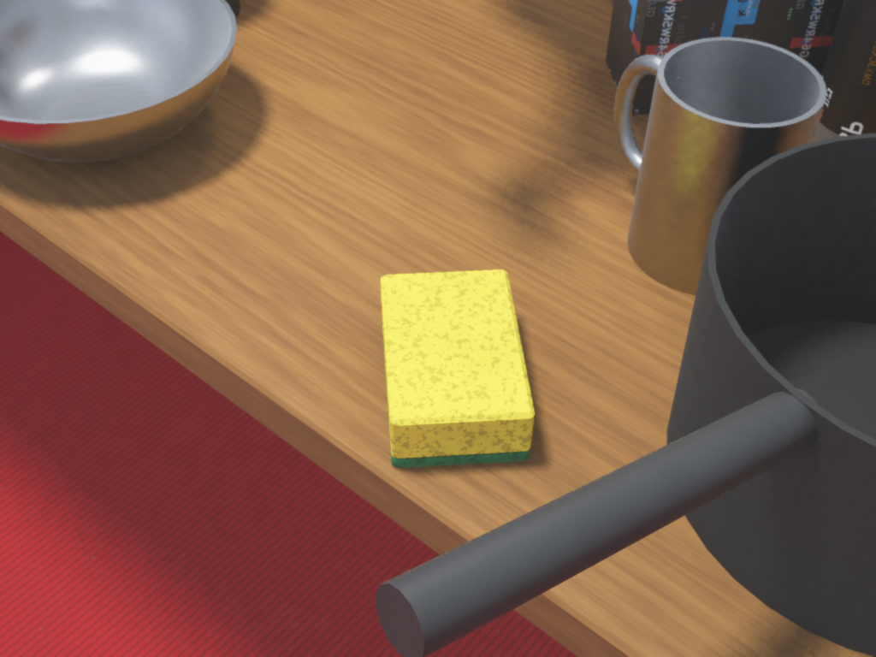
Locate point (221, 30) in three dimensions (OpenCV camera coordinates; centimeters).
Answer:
(-13.4, -18.5, 67.3)

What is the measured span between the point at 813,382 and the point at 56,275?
1222mm

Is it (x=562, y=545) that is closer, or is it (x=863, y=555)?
(x=562, y=545)

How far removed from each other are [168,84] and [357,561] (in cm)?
64.7

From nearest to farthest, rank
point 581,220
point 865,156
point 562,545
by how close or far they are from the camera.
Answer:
point 562,545
point 865,156
point 581,220

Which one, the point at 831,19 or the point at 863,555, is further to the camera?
the point at 831,19

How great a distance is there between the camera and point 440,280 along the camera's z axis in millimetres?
531

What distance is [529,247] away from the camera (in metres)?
0.600

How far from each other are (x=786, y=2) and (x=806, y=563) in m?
0.377

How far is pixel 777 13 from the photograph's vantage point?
0.653 metres

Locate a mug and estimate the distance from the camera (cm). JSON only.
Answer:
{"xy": [704, 144], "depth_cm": 51.2}

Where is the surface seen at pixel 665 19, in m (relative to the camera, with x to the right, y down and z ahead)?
(0.136, -0.185, 0.647)

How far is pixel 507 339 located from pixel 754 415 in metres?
0.163

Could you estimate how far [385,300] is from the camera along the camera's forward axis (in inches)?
20.50

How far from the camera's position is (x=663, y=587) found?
1.470 feet

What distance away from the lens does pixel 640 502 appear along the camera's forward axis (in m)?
0.321

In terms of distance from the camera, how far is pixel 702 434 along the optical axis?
0.349 meters

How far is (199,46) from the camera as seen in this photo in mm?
693
